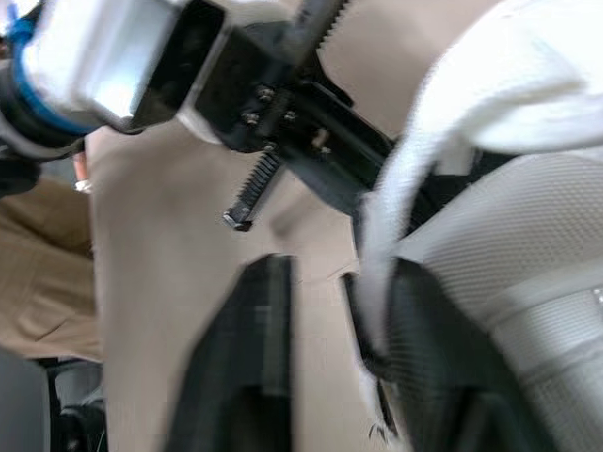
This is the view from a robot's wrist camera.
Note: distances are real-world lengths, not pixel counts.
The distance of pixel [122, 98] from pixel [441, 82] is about 8.5 cm.
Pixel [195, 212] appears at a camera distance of 25.1 cm.
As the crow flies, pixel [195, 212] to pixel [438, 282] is 19.8 cm.
